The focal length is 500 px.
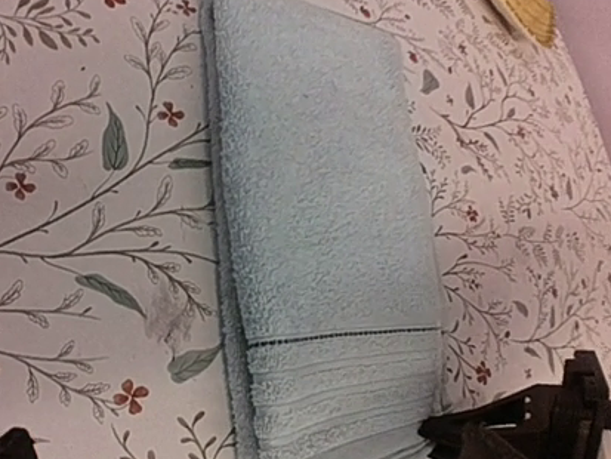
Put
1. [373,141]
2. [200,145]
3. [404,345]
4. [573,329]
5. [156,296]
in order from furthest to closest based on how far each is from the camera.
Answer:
1. [573,329]
2. [373,141]
3. [404,345]
4. [200,145]
5. [156,296]

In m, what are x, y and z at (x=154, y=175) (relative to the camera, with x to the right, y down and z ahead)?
(-0.073, -0.026, 0.234)

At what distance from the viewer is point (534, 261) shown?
1.427 feet

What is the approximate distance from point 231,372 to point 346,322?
2.69 inches

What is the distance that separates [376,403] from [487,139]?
0.276m

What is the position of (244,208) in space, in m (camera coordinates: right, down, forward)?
(-0.028, -0.010, 0.235)

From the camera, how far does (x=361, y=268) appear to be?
0.276m

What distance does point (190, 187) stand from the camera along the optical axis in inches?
9.62

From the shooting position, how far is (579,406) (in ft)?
0.745

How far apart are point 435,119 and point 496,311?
0.524 feet

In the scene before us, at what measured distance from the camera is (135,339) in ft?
0.681

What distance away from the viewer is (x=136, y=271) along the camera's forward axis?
21.7cm

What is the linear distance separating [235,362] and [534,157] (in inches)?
16.10

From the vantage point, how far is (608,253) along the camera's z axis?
22.50 inches

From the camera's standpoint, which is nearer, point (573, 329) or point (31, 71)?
point (31, 71)

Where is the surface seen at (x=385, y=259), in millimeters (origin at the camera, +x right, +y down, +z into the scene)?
(46, 18, 290)

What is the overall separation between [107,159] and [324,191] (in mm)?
116

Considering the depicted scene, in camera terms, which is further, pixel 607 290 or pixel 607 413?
pixel 607 290

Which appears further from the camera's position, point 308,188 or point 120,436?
point 308,188

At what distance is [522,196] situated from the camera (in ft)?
1.477

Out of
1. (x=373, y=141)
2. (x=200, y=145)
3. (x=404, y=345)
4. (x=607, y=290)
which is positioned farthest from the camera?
(x=607, y=290)

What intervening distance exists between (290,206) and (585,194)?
0.473m

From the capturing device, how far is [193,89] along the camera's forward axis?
0.261 metres
